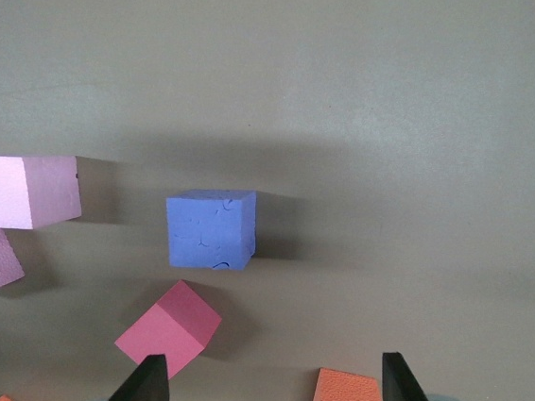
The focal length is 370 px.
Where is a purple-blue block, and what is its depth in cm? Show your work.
Position in the image: (210, 222)
Opposite edges: (168, 229), (254, 229)
Size in pixels = 254 − 168 = 86 px
Actual size ≈ 7.4 cm
Depth = focal length × actual size / size in pixels = 370 × 7.4 / 86 = 31.8 cm
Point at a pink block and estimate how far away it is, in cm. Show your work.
Position in the image: (179, 325)
Opposite edges: (148, 309), (194, 357)
Size in pixels = √((194 − 148)² + (357 − 309)²) = 66 px
Actual size ≈ 5.8 cm
Depth = focal length × actual size / size in pixels = 370 × 5.8 / 66 = 32.5 cm
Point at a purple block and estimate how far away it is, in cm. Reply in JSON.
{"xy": [8, 271], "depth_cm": 36.4}
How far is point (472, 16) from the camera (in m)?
0.304
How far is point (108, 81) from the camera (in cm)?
33.3
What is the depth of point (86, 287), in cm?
38.0
